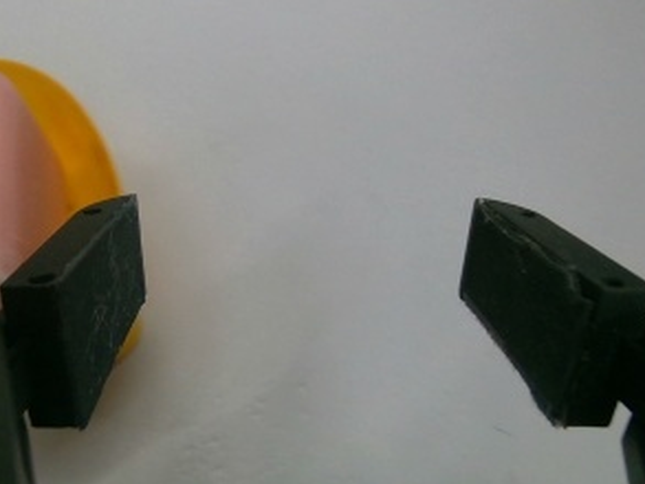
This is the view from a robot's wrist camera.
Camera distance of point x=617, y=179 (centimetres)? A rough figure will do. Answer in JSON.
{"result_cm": 27}
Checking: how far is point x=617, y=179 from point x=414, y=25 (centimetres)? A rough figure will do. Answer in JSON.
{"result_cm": 15}
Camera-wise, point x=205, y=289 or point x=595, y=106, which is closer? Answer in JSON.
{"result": "point x=205, y=289"}
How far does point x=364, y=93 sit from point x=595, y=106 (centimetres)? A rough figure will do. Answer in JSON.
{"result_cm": 14}
